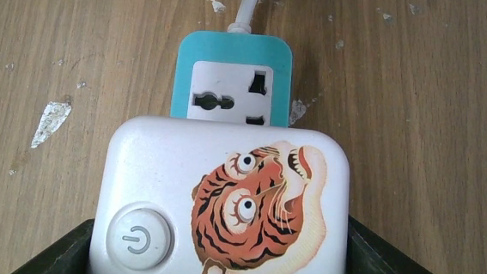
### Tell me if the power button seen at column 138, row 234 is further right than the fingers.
Nope

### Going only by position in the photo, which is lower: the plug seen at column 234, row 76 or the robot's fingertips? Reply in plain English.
The robot's fingertips are lower in the photo.

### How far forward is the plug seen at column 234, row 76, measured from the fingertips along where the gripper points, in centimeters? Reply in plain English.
The approach depth from the fingertips to the plug seen at column 234, row 76 is about 6.2 cm.

